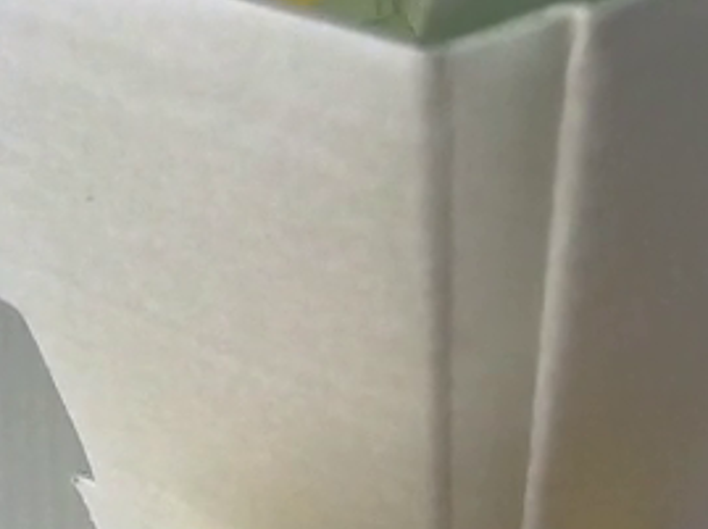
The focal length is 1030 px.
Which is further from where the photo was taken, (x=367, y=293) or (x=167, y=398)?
(x=167, y=398)

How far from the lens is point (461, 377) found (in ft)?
0.23

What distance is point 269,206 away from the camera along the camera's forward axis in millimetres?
70

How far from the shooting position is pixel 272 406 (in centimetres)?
8.4

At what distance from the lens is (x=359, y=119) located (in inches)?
2.40

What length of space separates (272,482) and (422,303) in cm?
3.2

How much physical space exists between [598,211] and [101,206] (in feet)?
0.13

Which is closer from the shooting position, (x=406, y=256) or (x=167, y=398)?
(x=406, y=256)

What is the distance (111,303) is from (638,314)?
1.81 inches

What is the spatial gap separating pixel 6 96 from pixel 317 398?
0.03 m

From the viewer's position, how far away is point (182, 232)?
7.9 centimetres

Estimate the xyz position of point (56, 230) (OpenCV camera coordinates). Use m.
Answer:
(-0.025, -0.003, 0.091)

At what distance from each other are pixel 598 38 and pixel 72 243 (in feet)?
0.17

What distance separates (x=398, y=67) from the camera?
0.187 ft

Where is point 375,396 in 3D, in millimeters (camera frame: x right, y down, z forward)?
(2, 10, 75)

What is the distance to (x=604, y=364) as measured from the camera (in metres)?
0.07

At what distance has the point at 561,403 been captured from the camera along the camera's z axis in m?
0.07

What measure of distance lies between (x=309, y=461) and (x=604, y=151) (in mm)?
38

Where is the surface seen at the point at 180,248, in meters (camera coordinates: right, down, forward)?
(-0.013, -0.001, 0.080)

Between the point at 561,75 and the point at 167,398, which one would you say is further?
the point at 167,398

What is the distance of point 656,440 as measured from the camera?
8.4 cm
